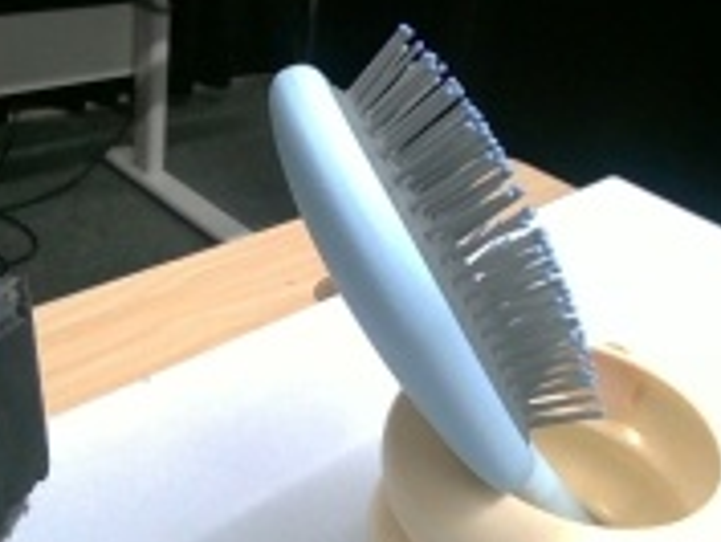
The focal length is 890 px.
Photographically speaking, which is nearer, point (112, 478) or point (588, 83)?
point (112, 478)

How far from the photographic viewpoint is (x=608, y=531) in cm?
20.9

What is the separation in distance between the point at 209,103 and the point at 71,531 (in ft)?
6.868

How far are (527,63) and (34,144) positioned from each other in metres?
1.106

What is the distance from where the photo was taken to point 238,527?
12.60 inches

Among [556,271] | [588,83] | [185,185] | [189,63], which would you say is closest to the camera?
[556,271]

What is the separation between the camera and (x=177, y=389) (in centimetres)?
38.0

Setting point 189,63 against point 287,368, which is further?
point 189,63

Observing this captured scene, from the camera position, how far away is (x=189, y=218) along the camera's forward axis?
1.787 metres

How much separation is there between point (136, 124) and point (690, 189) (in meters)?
1.095

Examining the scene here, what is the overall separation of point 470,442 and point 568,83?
1.411 meters

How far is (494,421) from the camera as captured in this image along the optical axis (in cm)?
18.8

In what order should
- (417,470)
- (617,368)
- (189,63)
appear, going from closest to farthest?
(417,470)
(617,368)
(189,63)

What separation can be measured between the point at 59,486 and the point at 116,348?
0.111 metres

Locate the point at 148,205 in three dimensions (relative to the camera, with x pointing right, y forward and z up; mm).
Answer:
(-431, 1828, 135)

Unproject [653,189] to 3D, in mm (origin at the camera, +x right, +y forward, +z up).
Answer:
(493, 1461, 137)

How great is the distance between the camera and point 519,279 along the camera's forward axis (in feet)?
0.583

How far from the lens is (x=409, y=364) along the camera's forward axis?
0.570ft

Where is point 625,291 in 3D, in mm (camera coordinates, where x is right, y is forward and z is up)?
(152, 502, -11)

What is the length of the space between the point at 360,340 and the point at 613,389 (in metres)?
0.173

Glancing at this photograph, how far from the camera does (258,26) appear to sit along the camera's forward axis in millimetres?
2384

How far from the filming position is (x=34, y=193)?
1.806 meters

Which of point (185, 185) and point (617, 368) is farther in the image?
point (185, 185)
